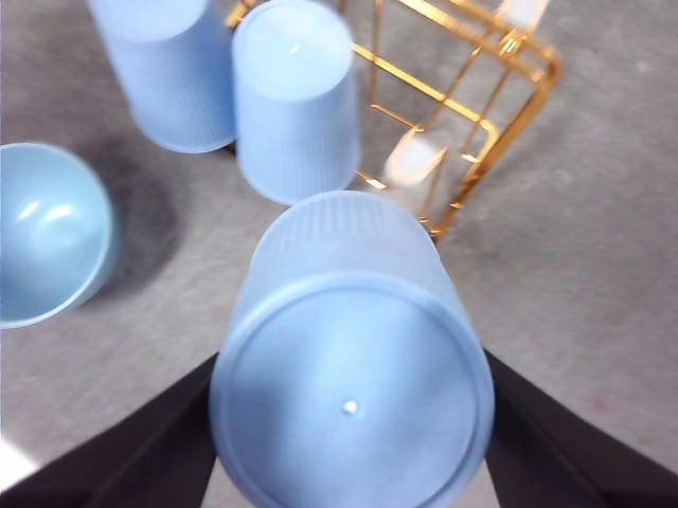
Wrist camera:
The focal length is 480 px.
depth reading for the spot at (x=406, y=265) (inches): 3.8
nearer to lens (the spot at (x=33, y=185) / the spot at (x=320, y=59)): spot at (x=320, y=59)
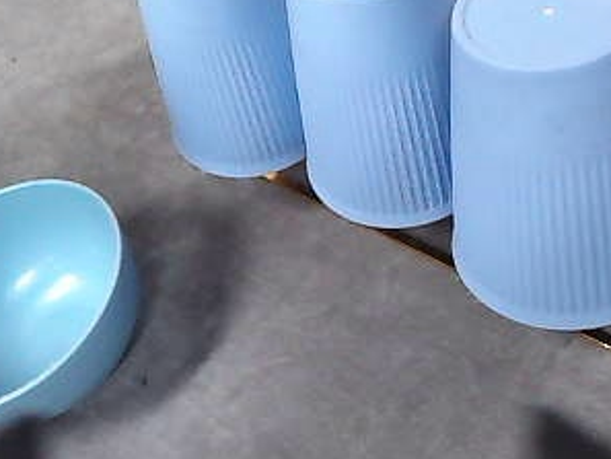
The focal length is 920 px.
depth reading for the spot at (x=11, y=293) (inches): 18.0
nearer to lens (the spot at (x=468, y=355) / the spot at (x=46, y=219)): spot at (x=468, y=355)
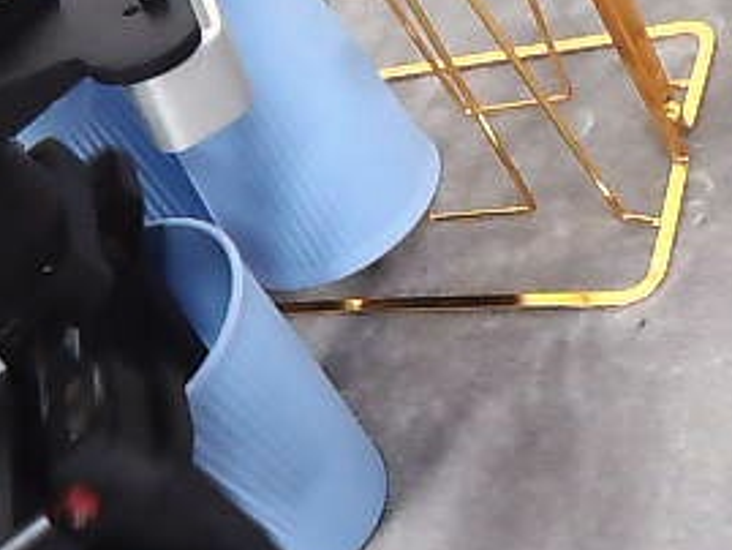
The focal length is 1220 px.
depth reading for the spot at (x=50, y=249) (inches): 11.2
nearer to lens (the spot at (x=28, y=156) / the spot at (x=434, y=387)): spot at (x=28, y=156)
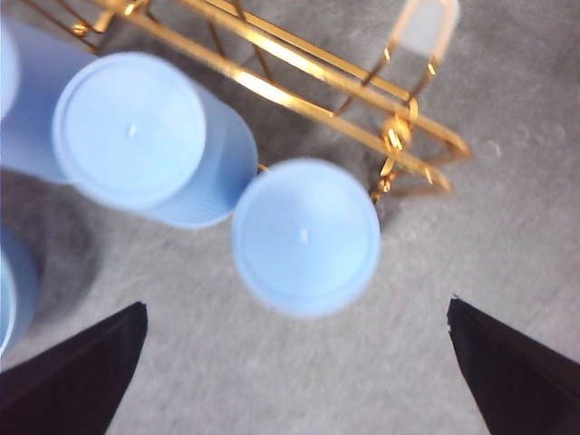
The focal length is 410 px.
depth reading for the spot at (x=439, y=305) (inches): 11.6
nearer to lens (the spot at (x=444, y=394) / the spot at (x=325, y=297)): spot at (x=325, y=297)
